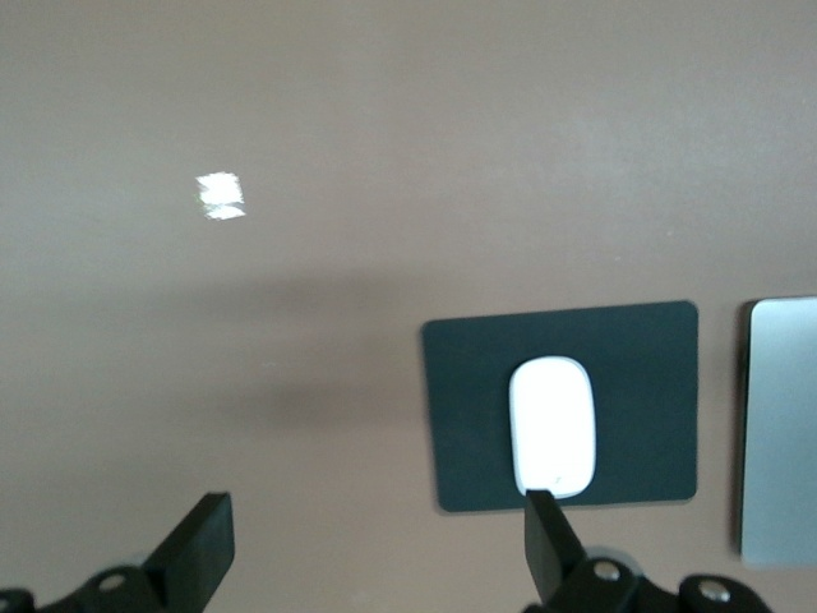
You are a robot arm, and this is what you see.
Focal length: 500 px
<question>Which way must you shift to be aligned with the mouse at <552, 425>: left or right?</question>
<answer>The answer is right.</answer>
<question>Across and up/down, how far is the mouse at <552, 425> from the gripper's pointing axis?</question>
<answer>It's 11.5 centimeters right and 4.2 centimeters down.</answer>
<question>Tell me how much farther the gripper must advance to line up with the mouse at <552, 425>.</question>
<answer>About 20.6 centimeters along the axis.</answer>
